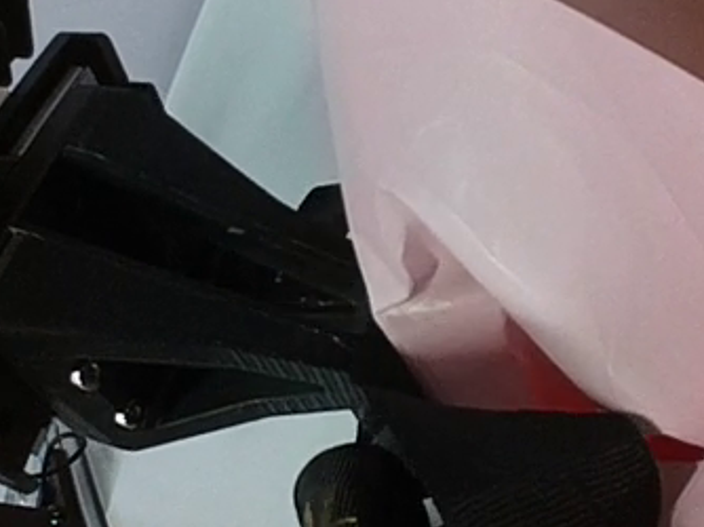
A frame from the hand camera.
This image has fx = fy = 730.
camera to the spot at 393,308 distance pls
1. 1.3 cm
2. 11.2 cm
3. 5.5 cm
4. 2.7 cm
2

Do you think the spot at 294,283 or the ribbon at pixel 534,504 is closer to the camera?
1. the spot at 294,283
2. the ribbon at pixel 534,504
2

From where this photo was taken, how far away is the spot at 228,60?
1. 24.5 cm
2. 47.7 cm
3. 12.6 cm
2

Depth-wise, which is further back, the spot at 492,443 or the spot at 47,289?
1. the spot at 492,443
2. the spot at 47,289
2

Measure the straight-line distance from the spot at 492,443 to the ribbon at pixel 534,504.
0.9 cm

